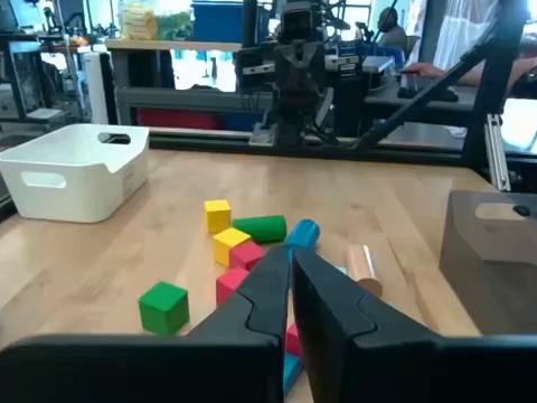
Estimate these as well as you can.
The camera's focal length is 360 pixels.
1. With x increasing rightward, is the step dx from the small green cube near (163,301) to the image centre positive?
Yes.
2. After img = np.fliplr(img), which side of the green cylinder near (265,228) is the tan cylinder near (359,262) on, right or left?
Left.
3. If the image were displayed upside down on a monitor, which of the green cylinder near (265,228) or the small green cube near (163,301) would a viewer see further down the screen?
The green cylinder.
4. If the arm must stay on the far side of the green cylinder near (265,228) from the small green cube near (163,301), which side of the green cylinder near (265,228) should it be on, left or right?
Right.
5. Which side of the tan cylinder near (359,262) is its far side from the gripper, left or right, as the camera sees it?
Right.
